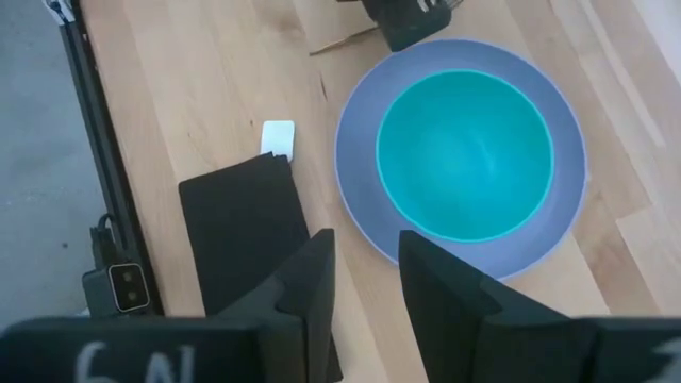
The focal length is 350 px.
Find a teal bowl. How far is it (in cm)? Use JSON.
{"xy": [464, 147], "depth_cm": 35.9}
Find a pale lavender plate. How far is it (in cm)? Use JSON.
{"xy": [502, 256], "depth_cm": 34.5}
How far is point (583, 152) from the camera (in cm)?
34.5
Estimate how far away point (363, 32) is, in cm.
39.9
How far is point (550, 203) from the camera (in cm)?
35.2
